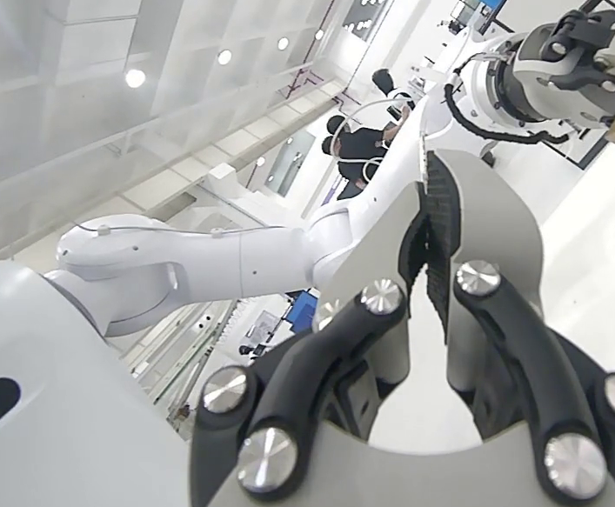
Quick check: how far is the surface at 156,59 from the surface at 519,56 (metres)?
Approximately 4.69 m
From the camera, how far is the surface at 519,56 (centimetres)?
Approximately 23 cm
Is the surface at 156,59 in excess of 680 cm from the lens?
Nope
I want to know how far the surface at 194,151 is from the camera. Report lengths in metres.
Approximately 5.74 m
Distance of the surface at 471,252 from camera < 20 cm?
Yep
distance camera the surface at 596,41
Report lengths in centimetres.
Approximately 17 cm
